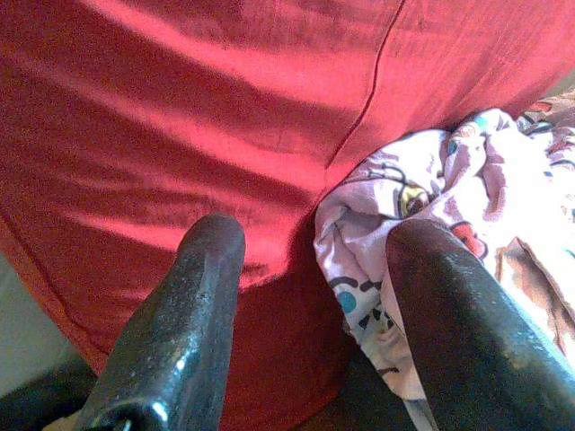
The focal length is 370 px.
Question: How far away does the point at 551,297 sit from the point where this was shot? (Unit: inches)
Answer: approx. 13.1 in

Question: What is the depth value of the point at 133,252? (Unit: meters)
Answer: approx. 0.267 m

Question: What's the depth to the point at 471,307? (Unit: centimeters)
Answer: approx. 6.4 cm

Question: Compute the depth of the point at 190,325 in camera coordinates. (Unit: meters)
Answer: approx. 0.060 m

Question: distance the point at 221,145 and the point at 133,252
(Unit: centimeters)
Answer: approx. 11.0 cm

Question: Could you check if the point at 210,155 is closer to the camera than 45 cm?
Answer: yes

